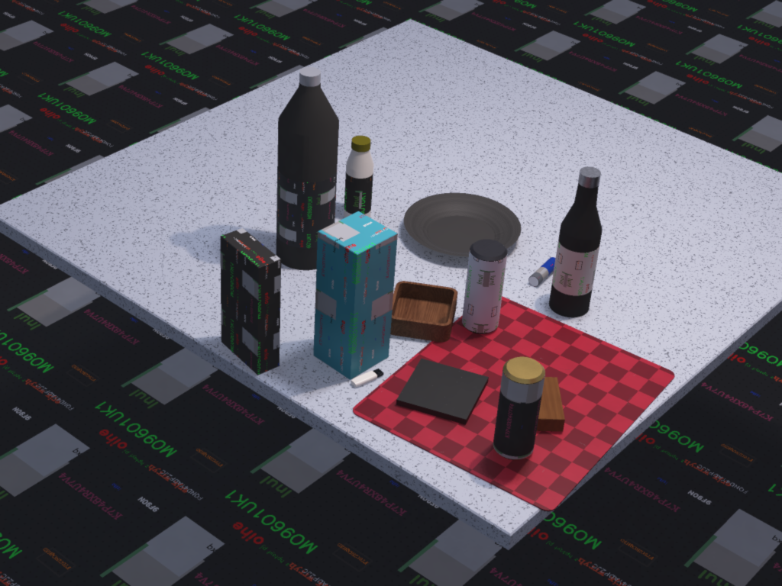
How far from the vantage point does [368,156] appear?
2265 millimetres

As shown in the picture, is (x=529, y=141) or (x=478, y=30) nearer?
(x=529, y=141)

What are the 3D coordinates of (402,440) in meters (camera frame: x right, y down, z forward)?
(0.015, 0.193, 1.902)

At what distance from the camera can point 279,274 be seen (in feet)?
6.299

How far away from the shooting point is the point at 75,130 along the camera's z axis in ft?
13.177

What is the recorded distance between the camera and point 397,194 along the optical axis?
240.0cm

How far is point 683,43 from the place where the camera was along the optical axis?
469.8cm

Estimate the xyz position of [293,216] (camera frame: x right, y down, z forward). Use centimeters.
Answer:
(-14.4, -11.3, 215.3)

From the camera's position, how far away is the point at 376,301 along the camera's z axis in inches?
77.08

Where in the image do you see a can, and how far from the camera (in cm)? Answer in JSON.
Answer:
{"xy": [484, 286], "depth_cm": 204.4}

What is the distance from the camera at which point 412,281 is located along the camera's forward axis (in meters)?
2.142

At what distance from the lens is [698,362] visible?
2.076 metres

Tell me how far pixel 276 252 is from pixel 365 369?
1.024ft

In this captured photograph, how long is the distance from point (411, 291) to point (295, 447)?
946 mm

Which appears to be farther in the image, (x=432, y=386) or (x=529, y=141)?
(x=529, y=141)

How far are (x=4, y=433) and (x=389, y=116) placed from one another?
3.482 ft

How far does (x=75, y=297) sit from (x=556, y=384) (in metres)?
1.704

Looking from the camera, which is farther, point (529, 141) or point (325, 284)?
point (529, 141)
